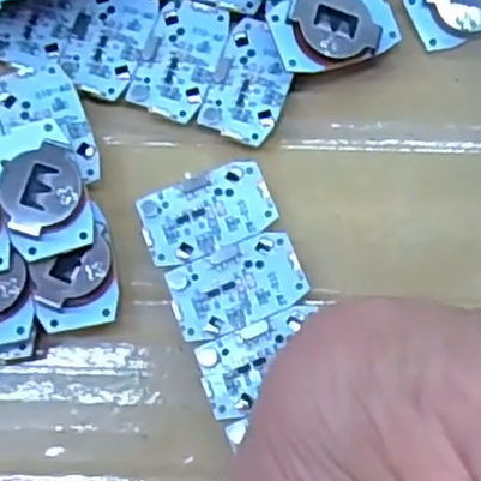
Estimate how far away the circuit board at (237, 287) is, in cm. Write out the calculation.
Endpoints: (173, 312), (300, 262)
Physical size ≈ 3.0 cm
Size in pixels = √((300 - 173)² + (312 - 262)²) = 136 px
Focal length ≈ 770 px
Distance from the camera = focal length × physical size / size in pixels = 770 × 3.0 / 136 = 17.0 cm
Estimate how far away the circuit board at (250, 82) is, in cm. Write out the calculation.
Endpoints: (266, 23), (221, 136)
Physical size ≈ 2.9 cm
Size in pixels = √((266 - 221)² + (136 - 23)²) = 122 px
Distance from the camera = focal length × physical size / size in pixels = 770 × 2.9 / 122 = 18.3 cm
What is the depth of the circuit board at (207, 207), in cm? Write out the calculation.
Endpoints: (144, 239), (270, 191)
Physical size ≈ 3.0 cm
Size in pixels = √((270 - 144)² + (239 - 191)²) = 135 px
Distance from the camera = focal length × physical size / size in pixels = 770 × 3.0 / 135 = 17.1 cm
